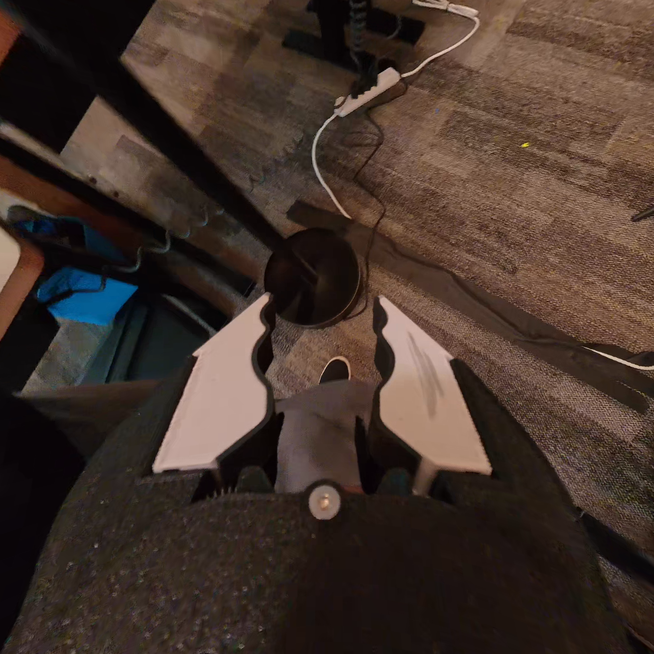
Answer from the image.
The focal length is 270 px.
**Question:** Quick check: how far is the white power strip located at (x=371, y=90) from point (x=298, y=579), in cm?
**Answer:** around 133.5 centimetres

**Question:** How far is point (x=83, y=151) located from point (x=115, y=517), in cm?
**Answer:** around 220.2 centimetres

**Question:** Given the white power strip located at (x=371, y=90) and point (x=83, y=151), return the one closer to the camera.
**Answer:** the white power strip located at (x=371, y=90)

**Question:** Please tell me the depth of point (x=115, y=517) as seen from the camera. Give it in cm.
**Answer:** around 5.2 centimetres

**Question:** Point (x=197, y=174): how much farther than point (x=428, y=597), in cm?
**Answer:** around 40.0 centimetres

